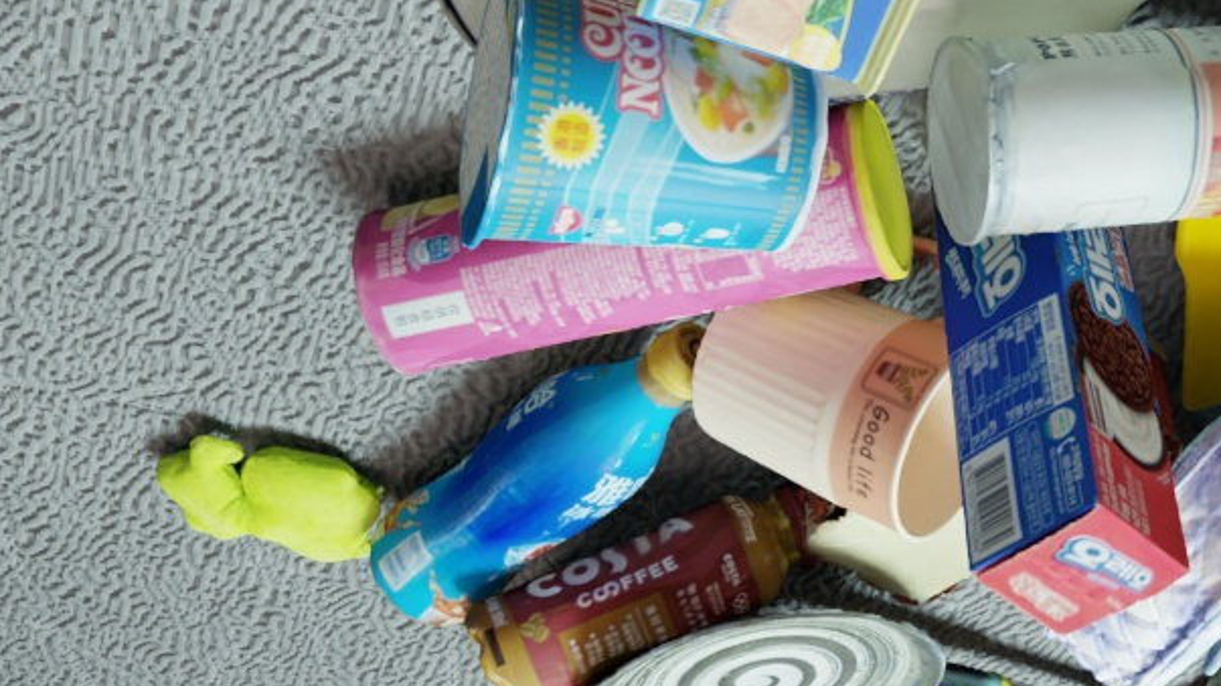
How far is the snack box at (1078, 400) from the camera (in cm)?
67.7
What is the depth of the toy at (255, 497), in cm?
88.7
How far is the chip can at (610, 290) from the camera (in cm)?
73.1
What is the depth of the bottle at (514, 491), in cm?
84.4
